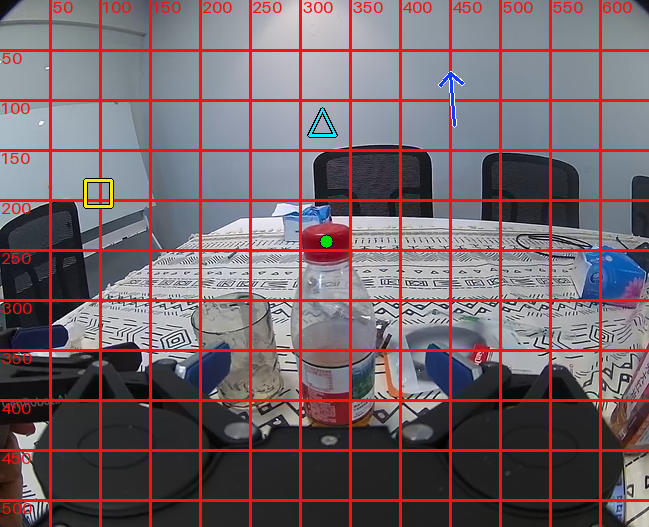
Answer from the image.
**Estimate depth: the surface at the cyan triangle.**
1.63 metres.

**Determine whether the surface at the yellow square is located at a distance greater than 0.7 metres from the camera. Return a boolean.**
True

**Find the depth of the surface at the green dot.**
0.19 metres.

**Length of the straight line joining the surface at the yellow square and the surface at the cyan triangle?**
1.47 metres.

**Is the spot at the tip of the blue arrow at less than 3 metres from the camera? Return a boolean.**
True

